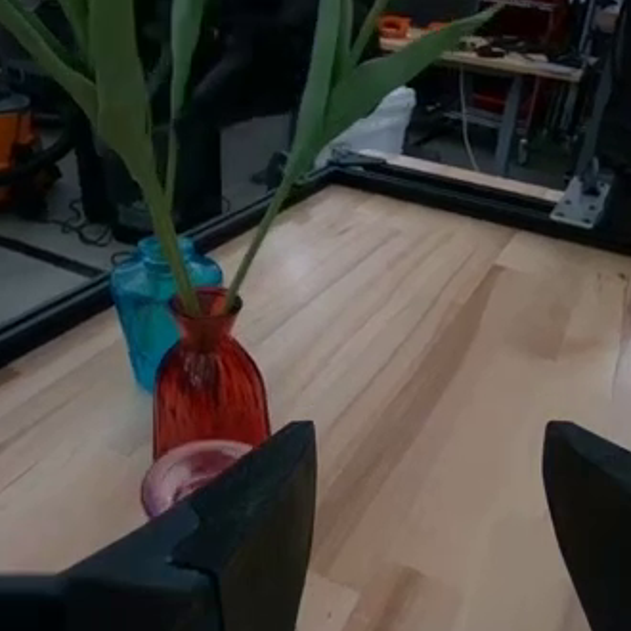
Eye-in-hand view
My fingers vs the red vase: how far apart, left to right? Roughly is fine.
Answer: left by 10 cm
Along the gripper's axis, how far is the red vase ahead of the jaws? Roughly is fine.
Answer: about 20 cm
